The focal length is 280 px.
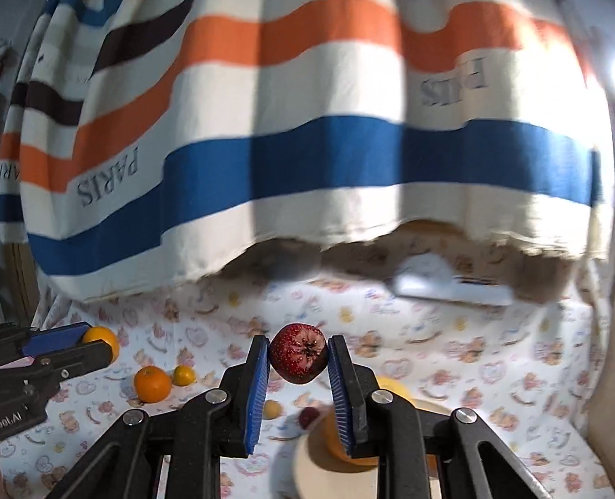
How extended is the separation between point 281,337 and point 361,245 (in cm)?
30.9

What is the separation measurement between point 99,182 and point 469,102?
0.451m

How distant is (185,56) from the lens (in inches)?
7.70

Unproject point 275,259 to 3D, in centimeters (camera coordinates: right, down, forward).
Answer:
(-3.7, 1.2, 32.4)

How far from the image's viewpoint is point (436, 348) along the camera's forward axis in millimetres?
284

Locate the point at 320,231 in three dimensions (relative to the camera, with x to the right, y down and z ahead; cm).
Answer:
(1.1, -1.5, 23.7)

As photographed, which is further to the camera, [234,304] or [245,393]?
[234,304]

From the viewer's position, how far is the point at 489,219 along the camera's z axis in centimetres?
21.8

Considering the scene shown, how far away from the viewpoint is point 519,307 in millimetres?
256

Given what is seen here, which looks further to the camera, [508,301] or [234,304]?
[234,304]

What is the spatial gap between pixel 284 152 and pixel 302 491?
301mm

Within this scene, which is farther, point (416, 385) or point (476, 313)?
point (416, 385)

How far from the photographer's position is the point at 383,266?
0.369m

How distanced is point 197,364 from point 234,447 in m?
0.339

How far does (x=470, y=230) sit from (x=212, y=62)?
29.2cm

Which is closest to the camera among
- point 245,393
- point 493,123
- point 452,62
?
point 245,393

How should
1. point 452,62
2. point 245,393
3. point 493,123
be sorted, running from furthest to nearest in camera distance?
point 452,62, point 493,123, point 245,393

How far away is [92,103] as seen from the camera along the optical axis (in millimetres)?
251

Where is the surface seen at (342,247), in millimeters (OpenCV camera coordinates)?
(51, -3, 407)

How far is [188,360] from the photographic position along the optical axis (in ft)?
1.151

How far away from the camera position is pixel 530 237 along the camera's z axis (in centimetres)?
19.1

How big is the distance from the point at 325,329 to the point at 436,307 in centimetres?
12.7

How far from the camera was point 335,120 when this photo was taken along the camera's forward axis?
0.704 ft
